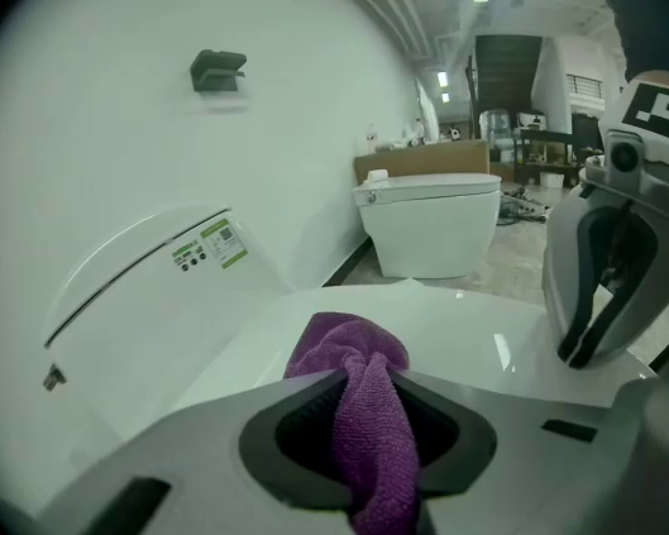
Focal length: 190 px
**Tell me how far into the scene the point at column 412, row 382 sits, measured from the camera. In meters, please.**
roughly 0.082 m

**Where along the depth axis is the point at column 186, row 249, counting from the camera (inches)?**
roughly 10.5 in

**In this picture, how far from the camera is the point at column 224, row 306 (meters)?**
roughly 0.302 m

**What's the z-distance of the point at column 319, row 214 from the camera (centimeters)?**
roughly 96.4 cm

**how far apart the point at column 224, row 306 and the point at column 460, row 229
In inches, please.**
roughly 34.7 in

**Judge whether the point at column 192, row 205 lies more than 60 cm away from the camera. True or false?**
false

